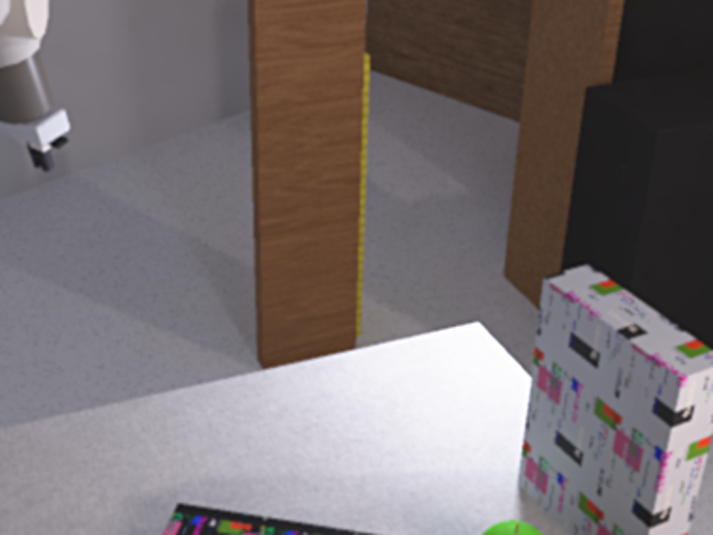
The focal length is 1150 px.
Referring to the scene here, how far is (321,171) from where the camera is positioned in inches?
102.10

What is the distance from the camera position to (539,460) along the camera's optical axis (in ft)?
4.059

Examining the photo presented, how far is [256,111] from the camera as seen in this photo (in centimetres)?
246.9

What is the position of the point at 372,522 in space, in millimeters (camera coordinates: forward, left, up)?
(1228, -17, -274)

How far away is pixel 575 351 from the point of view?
1136 millimetres

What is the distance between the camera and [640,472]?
1.086 meters

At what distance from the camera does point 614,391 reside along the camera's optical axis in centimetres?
109.4

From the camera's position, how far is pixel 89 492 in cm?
125.9

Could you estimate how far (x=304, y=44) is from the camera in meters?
2.430

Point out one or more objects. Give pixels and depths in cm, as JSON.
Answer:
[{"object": "box", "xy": [618, 425], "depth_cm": 110.1}]
